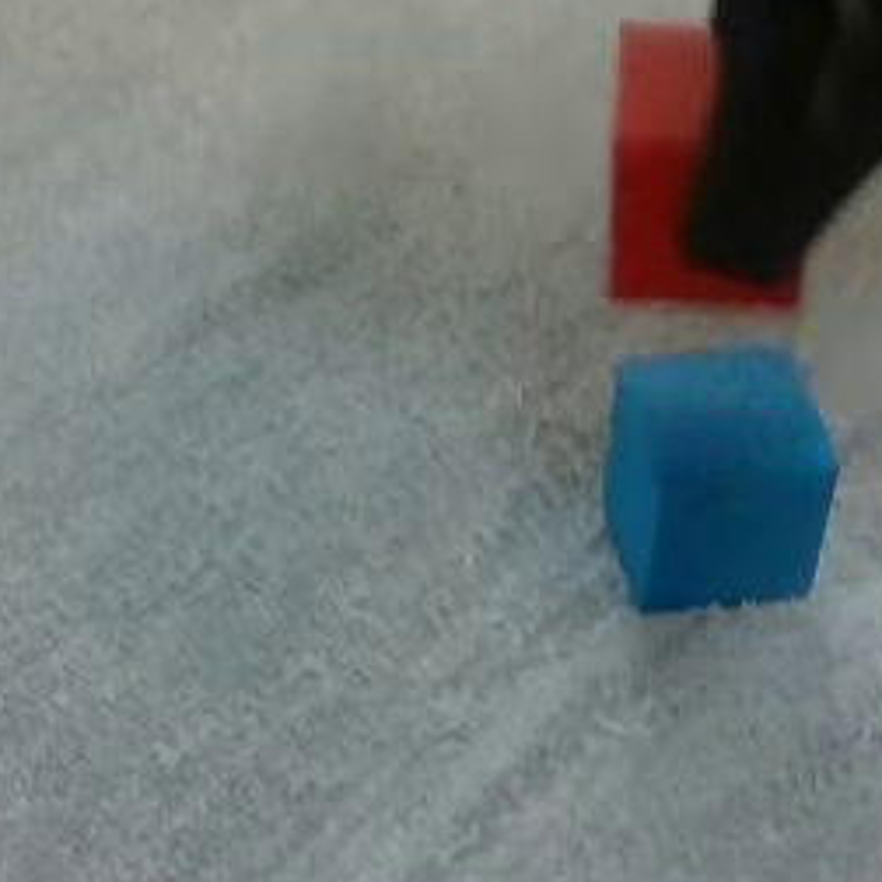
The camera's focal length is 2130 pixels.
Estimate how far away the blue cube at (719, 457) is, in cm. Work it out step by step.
Real size ~ 5.4 cm
Edges: (710, 350), (732, 605)
Apparent size = sqrt((732 - 710)**2 + (605 - 350)**2) = 256 px
Distance from the camera = focal length * real size / apparent size = 2130 * 5.4 / 256 = 44.9 cm
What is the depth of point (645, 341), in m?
0.517
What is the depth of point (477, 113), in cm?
57.4
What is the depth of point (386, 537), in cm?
46.5
